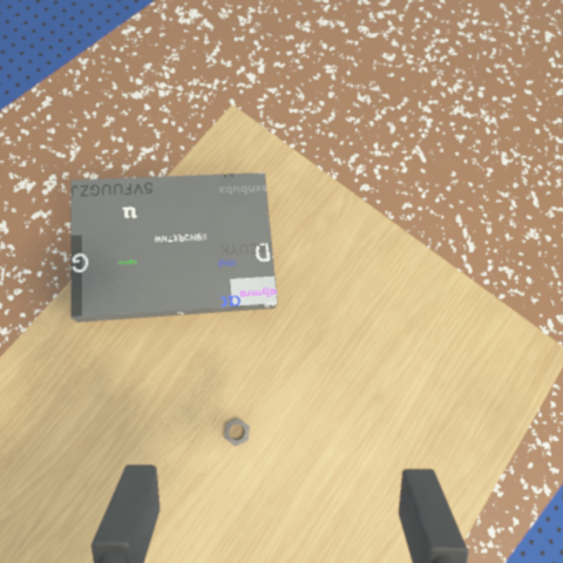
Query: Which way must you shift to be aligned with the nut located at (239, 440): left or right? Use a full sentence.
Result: With the gripper as reference, the nut located at (239, 440) sits to the left.
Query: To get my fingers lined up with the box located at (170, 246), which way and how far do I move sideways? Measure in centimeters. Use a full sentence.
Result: With respect to the gripper tips, the lateral displacement of the box located at (170, 246) is 9 centimeters to the left.
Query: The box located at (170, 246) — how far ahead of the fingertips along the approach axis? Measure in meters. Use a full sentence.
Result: Along the tool axis, the box located at (170, 246) sits beyond the tool tip by 0.31 meters.
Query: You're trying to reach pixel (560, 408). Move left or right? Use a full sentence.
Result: Compared with the jaws, pixel (560, 408) is off to the right.
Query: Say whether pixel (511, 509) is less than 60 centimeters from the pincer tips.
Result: yes
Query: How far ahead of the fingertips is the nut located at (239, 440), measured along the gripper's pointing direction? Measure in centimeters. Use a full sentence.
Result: Moving straight along its axis, the tool tip reaches the level of the nut located at (239, 440) after 24 centimeters.
